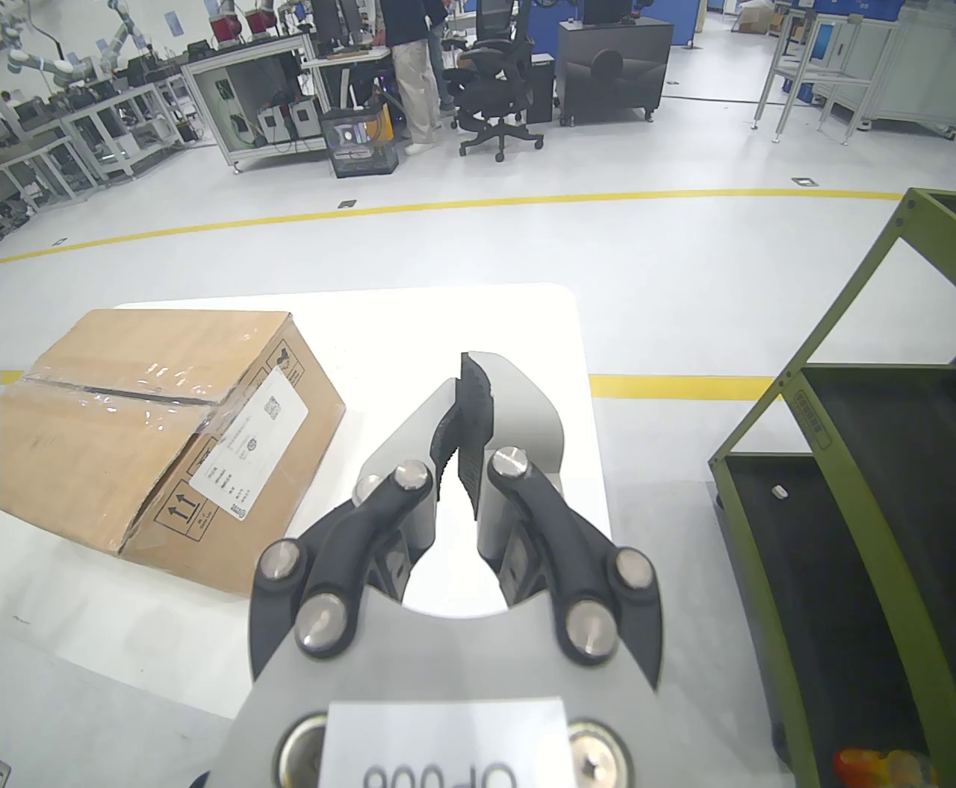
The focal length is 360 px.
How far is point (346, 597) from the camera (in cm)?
6.0
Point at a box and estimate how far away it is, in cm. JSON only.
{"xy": [164, 439], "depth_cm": 27.6}
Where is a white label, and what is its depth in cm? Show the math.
Location: (240, 463)
Opposite edges: (214, 503), (294, 389)
Size in pixels = √((294 - 214)² + (503 - 389)²) = 139 px
Physical size ≈ 12.6 cm
Distance from the camera = focal length · physical size / size in pixels = 360 · 12.6 / 139 = 32.6 cm
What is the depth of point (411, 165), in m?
2.66
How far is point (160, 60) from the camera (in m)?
3.71
